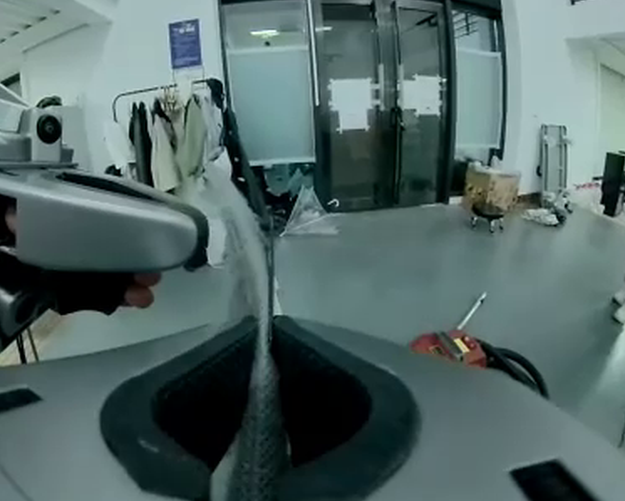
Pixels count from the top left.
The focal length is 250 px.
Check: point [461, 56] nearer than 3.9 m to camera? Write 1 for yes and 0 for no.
1
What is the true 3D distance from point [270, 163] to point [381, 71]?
1.62 m
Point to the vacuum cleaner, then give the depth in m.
[454, 349], 0.83 m
